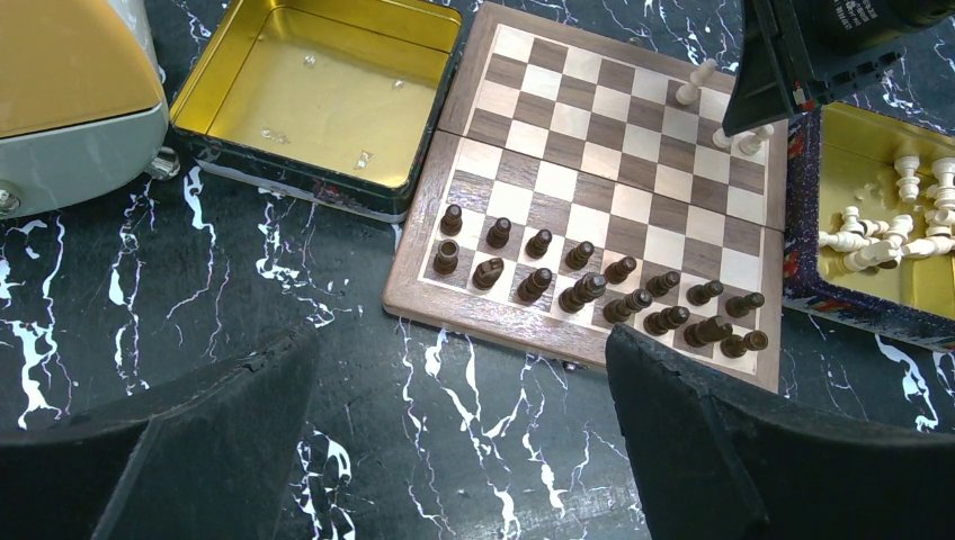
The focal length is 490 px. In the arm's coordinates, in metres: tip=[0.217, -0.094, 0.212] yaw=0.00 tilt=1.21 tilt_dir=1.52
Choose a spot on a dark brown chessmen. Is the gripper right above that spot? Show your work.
Dark brown chessmen: at (741, 304)
Going straight down, the gripper lands at: (426, 392)
Gap right in the image: about 0.221 m
Gap up in the image: about 0.060 m
Image right, in the arm's axes = (cos(yaw), sin(yaw)) = (cos(0.00), sin(0.00)) = (1.000, 0.000)
Image up, in the arm's axes = (-sin(yaw), cos(yaw)) = (0.000, 1.000)
Move = gap right * image right + gap up * image up = 0.221 * (1.000, 0.000) + 0.060 * (0.000, 1.000) = (0.221, 0.060) m
Target = tip + move = (0.217, -0.094) + (0.221, 0.060) = (0.438, -0.034) m
Distance to move = sqrt(0.221^2 + 0.060^2) = 0.229 m
Lined up (within 0.02 m)? 0.229 >= 0.02, so no
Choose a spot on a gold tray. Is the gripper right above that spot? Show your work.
Gold tray: at (313, 81)
Going straight down, the gripper lands at: (426, 392)
Gap right in the image: about -0.102 m
Gap up in the image: about 0.250 m
Image right, in the arm's axes = (cos(yaw), sin(yaw)) = (cos(0.00), sin(0.00)) = (1.000, 0.000)
Image up, in the arm's axes = (-sin(yaw), cos(yaw)) = (0.000, 1.000)
Move = gap right * image right + gap up * image up = -0.102 * (1.000, 0.000) + 0.250 * (0.000, 1.000) = (-0.102, 0.250) m
Target = tip + move = (0.217, -0.094) + (-0.102, 0.250) = (0.115, 0.156) m
Distance to move = sqrt((-0.102)^2 + 0.250^2) = 0.270 m
Lined up (within 0.02 m)? 0.270 >= 0.02, so no
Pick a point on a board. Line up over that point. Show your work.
Board: at (571, 152)
Going straight down, the gripper lands at: (426, 392)
Gap right in the image: about 0.107 m
Gap up in the image: about 0.184 m
Image right, in the arm's axes = (cos(yaw), sin(yaw)) = (cos(0.00), sin(0.00)) = (1.000, 0.000)
Image up, in the arm's axes = (-sin(yaw), cos(yaw)) = (0.000, 1.000)
Move = gap right * image right + gap up * image up = 0.107 * (1.000, 0.000) + 0.184 * (0.000, 1.000) = (0.107, 0.184) m
Target = tip + move = (0.217, -0.094) + (0.107, 0.184) = (0.324, 0.090) m
Distance to move = sqrt(0.107^2 + 0.184^2) = 0.213 m
Lined up before the move (within 0.02 m)? 0.213 >= 0.02, so no
